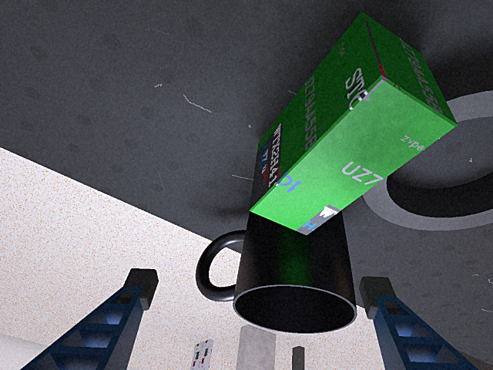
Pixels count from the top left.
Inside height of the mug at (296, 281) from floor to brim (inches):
3.0
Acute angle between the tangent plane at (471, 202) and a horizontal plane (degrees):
90
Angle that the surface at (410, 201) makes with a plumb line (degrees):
0
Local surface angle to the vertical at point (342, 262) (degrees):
2
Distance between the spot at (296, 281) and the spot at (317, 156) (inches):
2.9
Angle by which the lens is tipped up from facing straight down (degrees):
48
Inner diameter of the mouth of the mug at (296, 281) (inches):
2.8
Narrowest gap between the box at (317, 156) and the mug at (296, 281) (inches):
0.5
